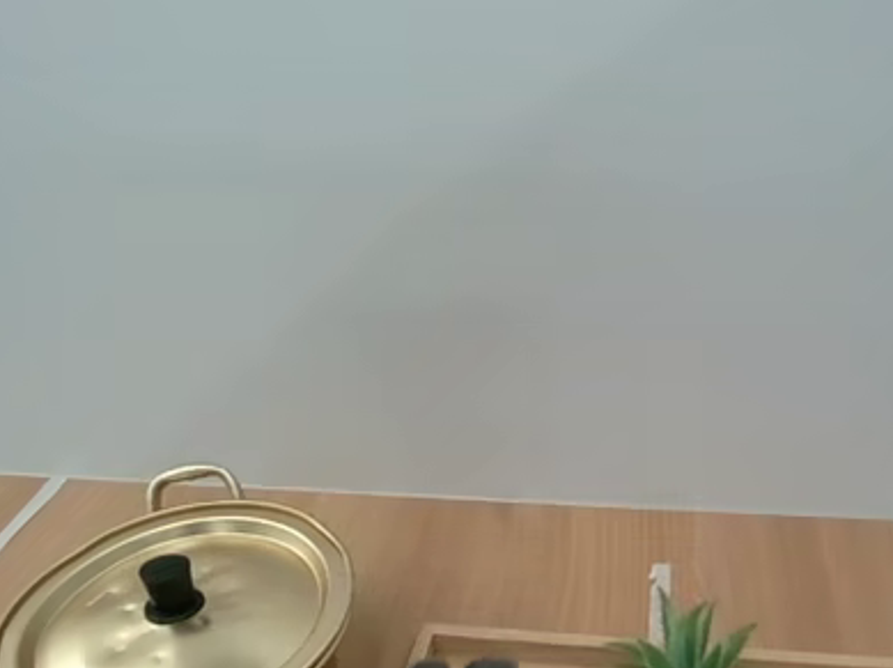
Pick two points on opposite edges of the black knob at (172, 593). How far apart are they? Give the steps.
Real size: about 3.1 cm
Edge pixels: (167, 556), (176, 620)
Size in the image = sqrt((176 - 167)^2 + (620 - 556)^2) = 65 px
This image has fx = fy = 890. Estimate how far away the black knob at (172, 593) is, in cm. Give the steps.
Depth = focal length * real size / size in the image = 890 * 3.1 / 65 = 42.4 cm
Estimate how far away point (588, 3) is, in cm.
43.7
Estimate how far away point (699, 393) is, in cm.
55.9
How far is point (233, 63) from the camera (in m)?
0.471
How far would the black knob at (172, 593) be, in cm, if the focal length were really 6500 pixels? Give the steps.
Depth = focal length * real size / size in the image = 6500 * 3.1 / 65 = 310.0 cm
